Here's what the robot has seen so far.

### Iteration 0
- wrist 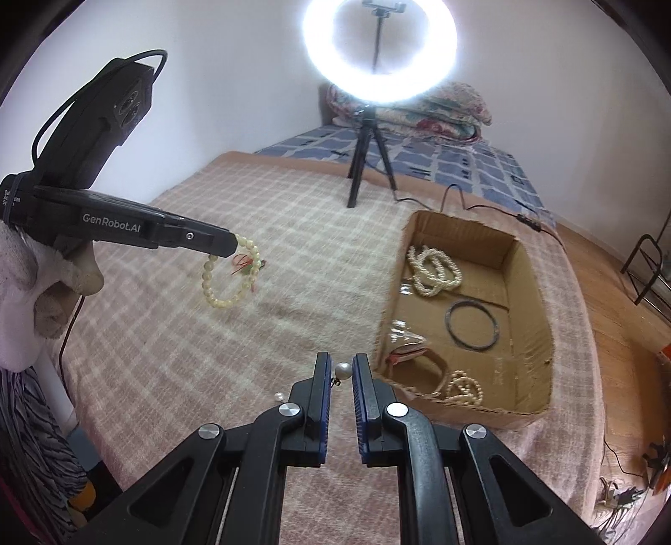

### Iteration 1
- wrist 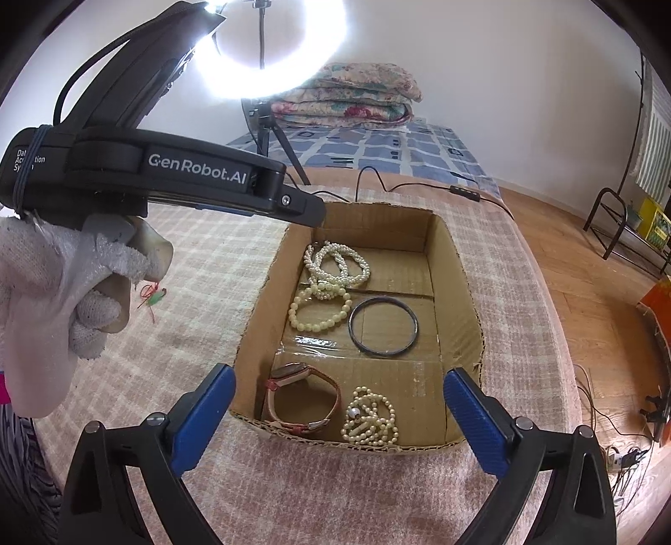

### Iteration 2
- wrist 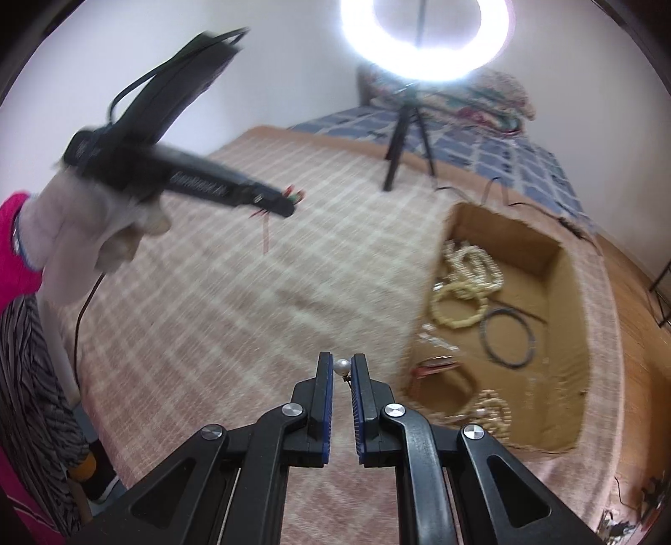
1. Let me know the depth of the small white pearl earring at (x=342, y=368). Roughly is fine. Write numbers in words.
Twelve centimetres
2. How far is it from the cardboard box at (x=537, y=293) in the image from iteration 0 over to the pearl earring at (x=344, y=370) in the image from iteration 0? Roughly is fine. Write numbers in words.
Twenty-five centimetres
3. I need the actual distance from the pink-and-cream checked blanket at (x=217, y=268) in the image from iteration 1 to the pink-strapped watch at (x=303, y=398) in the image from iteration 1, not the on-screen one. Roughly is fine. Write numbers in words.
Twenty-two centimetres
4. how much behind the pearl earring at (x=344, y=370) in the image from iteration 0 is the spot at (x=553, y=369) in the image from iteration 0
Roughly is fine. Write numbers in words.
Three centimetres
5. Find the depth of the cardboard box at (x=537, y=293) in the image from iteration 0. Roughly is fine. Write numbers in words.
Twenty-three centimetres
